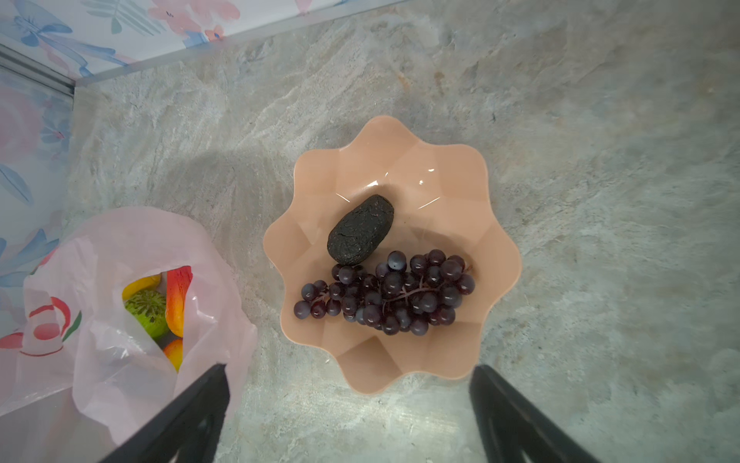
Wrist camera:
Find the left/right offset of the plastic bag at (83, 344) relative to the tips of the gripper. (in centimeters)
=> 21.4 cm left or so.
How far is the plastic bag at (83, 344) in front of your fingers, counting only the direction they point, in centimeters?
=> 8.1 cm along the approach axis.
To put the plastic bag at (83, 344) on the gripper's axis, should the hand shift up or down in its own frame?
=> Move the gripper down.
